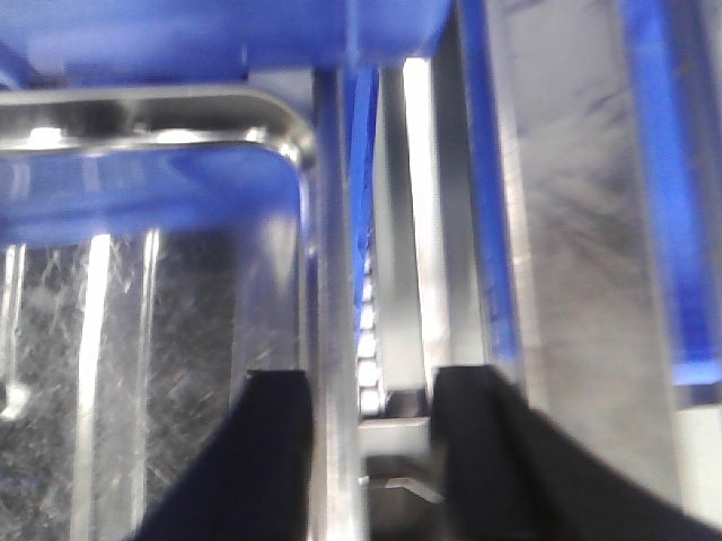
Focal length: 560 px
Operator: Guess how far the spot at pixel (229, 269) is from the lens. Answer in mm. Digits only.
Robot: 222
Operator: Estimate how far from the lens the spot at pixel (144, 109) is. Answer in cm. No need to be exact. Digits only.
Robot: 22
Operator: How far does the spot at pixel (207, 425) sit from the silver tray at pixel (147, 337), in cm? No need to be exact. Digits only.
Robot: 4
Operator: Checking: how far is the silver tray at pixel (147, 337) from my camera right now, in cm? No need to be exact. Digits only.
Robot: 22
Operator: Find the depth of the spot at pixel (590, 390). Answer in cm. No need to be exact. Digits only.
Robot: 19
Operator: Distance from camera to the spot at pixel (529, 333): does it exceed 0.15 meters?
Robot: yes
